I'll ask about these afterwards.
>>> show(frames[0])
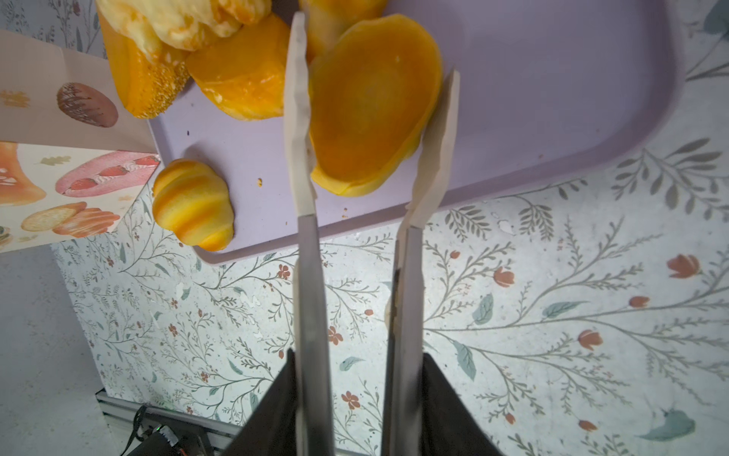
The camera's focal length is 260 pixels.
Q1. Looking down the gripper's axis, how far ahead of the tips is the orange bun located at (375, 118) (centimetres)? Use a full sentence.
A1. Along the tool axis, the orange bun located at (375, 118) sits beyond the tool tip by 7.6 centimetres.

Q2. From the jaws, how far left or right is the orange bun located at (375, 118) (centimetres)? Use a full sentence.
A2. The lateral move that lines the hand up with the orange bun located at (375, 118) is 0.9 centimetres right.

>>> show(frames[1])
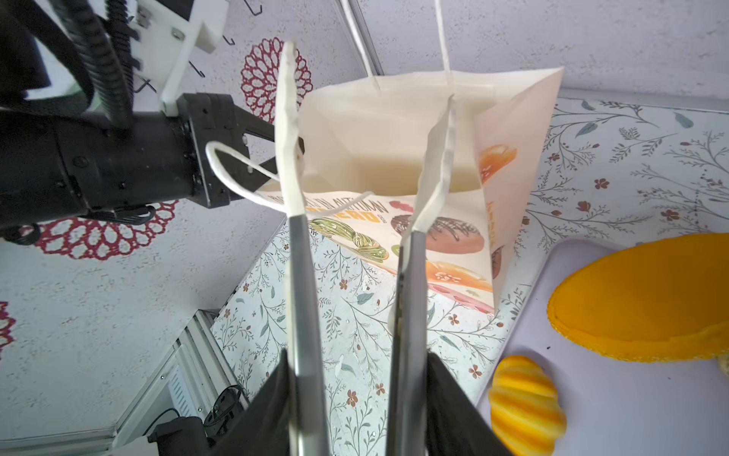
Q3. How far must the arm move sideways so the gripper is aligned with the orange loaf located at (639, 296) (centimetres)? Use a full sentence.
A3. The lateral offset of the orange loaf located at (639, 296) from the gripper fingertips is 27.1 centimetres right.

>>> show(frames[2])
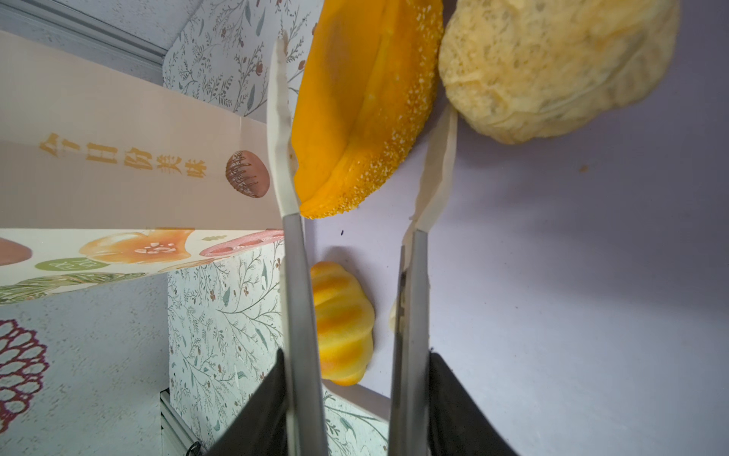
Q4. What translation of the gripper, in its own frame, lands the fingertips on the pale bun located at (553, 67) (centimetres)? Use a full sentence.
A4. From the current fingertip position, the pale bun located at (553, 67) is reached by moving 7.2 centimetres right, 9.3 centimetres up and 4.5 centimetres forward.

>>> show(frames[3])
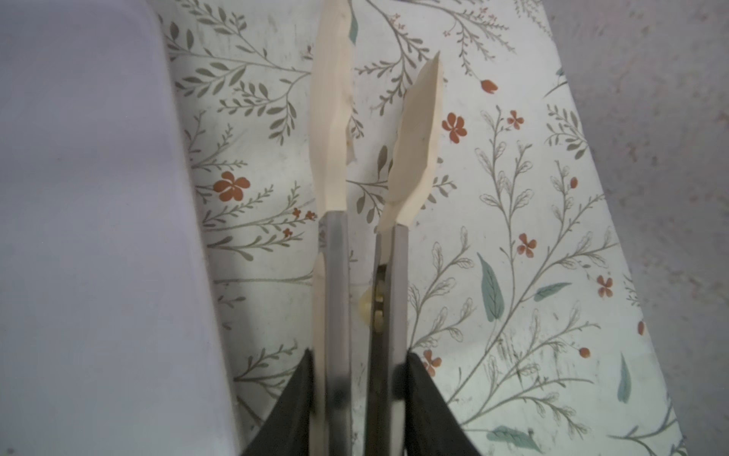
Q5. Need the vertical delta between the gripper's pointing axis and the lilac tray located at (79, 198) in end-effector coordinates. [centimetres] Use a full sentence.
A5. The gripper's vertical error to the lilac tray located at (79, 198), expressed in its own frame, is 4.9 centimetres up.

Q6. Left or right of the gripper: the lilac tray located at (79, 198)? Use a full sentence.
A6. To reach the lilac tray located at (79, 198), the hand has to go left.

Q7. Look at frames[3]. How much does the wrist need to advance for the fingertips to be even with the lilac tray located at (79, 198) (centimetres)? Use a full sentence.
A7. Ignoring sideways offset, the lilac tray located at (79, 198) is ahead of the fingertips along the tool axis by 3.7 centimetres.

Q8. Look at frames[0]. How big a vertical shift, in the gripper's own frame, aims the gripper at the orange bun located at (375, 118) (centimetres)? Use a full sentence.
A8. In the wrist camera image, the vertical offset of the orange bun located at (375, 118) from the gripper's pointing line is 7.3 centimetres up.

